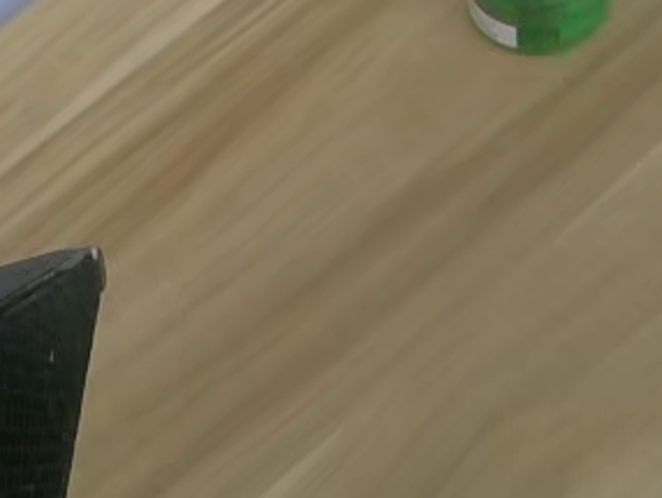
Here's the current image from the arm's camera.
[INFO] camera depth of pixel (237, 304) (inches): 10.7
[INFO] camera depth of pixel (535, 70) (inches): 10.9
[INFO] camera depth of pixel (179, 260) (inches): 11.1
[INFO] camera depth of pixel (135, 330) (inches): 10.9
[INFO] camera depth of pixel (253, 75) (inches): 12.0
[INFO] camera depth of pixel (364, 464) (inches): 9.6
